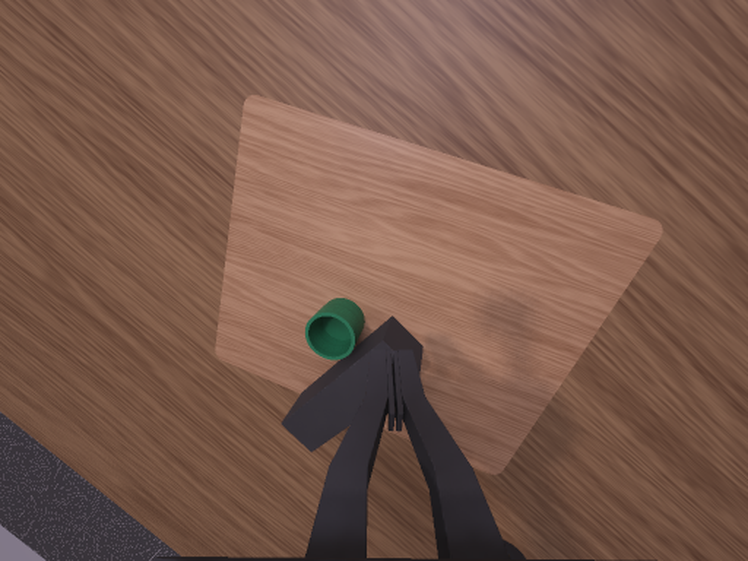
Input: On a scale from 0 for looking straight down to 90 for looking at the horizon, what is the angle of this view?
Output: 22°
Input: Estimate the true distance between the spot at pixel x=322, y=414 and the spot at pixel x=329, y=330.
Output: 0.071m
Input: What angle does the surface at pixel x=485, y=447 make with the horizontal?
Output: 0°
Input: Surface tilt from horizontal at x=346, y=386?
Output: 0°
